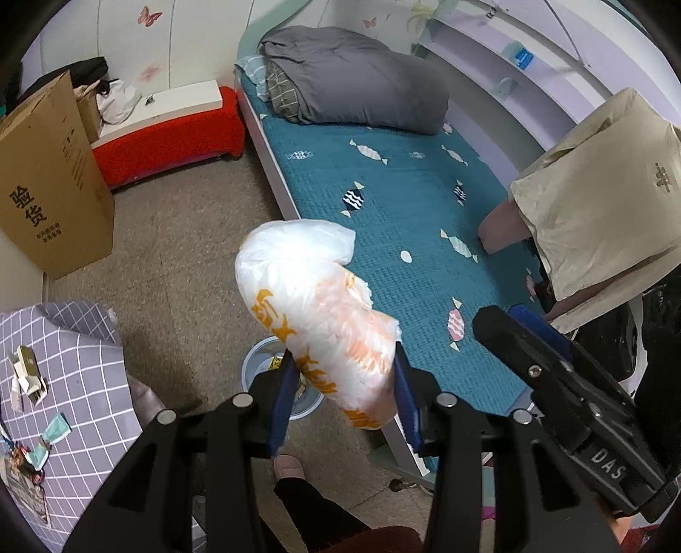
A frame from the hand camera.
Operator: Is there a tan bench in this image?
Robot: No
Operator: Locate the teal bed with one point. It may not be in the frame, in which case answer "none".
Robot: <404, 220>
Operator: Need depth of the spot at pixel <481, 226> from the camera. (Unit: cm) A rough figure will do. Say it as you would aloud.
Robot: Eighty-six centimetres
